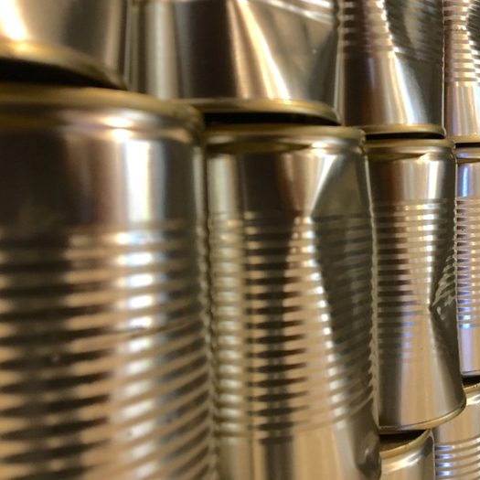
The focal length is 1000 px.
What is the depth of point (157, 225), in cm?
25.5
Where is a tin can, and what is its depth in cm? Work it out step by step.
Location: (414, 282)
Edges: (409, 139), (420, 427)
Apparent span = √((420 − 409)² + (427 − 139)²) = 288 px
Real span ≈ 10.9 cm
Distance from the camera = focal length × real span ÷ apparent span = 1000 × 10.9 ÷ 288 = 37.8 cm
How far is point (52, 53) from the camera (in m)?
0.241
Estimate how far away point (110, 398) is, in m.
0.248
